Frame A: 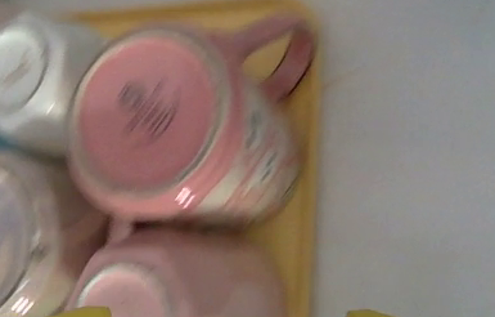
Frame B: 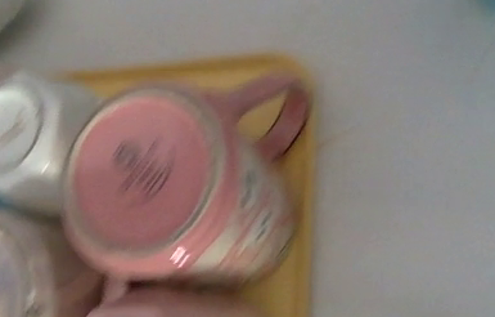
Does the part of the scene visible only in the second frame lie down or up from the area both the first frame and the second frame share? Up.
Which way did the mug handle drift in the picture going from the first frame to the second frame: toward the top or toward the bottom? Toward the bottom.
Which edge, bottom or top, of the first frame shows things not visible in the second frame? Bottom.
